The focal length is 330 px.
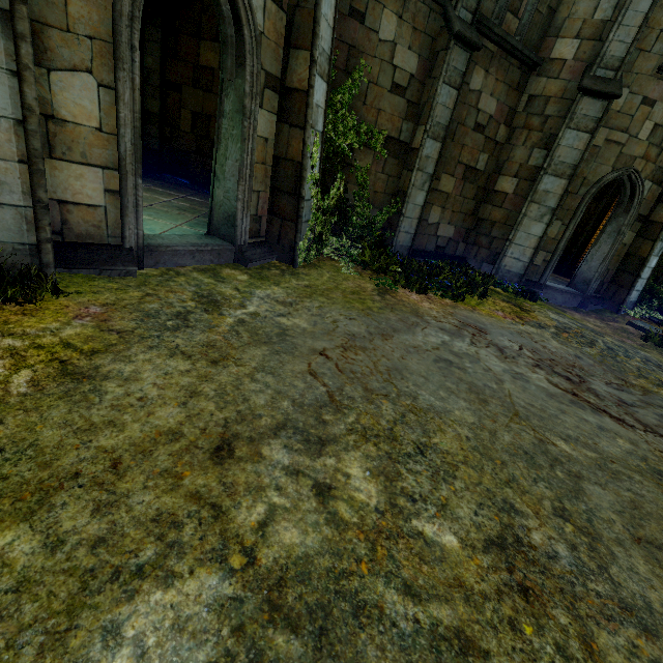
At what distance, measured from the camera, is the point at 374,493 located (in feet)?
7.70

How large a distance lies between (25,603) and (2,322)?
8.35 ft

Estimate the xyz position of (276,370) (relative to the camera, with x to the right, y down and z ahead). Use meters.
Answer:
(-0.56, 0.40, 3.38)

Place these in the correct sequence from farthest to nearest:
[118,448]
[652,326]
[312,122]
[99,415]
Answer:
[652,326] → [312,122] → [99,415] → [118,448]

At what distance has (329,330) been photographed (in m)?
4.45

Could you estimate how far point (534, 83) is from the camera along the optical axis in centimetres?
956

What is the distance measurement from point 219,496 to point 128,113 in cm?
455

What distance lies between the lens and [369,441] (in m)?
2.78

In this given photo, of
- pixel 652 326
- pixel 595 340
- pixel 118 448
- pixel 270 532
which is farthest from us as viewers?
pixel 652 326

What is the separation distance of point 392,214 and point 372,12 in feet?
13.7

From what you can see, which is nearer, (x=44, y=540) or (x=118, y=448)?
(x=44, y=540)

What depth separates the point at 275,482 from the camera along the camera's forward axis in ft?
7.30

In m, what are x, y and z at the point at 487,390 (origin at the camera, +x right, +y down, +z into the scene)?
(1.92, 0.72, 4.08)

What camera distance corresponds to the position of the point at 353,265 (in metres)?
7.17

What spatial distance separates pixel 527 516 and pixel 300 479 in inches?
68.5

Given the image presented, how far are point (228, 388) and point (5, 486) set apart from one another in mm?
1448

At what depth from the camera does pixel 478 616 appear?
5.74 feet

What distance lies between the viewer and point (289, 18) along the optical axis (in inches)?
208

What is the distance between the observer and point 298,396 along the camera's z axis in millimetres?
3076

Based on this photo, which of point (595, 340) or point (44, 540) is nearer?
point (44, 540)

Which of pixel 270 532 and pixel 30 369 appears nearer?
pixel 270 532

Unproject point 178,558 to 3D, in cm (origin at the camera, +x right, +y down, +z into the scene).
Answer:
(-78, 116, 170)

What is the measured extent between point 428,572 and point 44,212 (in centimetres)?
470
